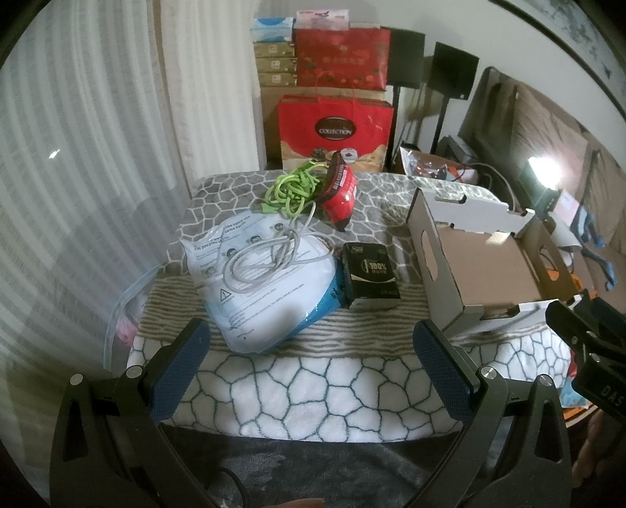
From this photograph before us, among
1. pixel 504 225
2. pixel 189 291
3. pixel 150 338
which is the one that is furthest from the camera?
pixel 504 225

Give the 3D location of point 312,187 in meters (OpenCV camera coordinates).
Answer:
(0.003, -0.095, 0.345)

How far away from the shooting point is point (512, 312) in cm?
18.2

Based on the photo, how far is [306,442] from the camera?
6.41 inches

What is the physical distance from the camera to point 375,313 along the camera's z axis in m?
0.249

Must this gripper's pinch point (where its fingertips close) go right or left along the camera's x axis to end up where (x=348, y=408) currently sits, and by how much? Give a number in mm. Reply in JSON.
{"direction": "right", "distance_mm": 35}

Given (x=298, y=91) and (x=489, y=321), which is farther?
(x=298, y=91)

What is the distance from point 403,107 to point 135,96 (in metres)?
1.099

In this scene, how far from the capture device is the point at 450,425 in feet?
0.522

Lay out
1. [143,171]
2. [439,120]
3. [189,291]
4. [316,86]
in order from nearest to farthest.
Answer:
[189,291] → [143,171] → [316,86] → [439,120]

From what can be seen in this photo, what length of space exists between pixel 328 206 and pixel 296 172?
0.260 ft

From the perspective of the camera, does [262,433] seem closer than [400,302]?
Yes

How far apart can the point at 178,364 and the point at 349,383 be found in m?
0.172

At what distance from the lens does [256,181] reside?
0.410 m

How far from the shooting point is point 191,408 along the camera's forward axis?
177mm

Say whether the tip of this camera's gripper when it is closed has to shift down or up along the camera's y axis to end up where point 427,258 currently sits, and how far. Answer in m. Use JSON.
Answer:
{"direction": "up", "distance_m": 0.028}

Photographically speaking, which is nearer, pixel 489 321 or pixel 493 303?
pixel 489 321

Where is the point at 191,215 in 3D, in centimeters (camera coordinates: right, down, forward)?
(-19.6, -6.2, 36.0)

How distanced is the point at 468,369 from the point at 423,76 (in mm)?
1116

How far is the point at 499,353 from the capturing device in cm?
20.2

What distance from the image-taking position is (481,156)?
0.780 metres

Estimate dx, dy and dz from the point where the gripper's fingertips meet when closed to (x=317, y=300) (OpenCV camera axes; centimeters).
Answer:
(0.8, 1.5, 12.1)

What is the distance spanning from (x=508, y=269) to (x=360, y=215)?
0.255 m

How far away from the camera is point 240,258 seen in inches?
11.28

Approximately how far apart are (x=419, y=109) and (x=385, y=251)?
1051mm

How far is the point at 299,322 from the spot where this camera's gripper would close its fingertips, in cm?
11.2

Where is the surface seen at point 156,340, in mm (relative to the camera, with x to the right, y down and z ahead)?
(-177, 101, 223)
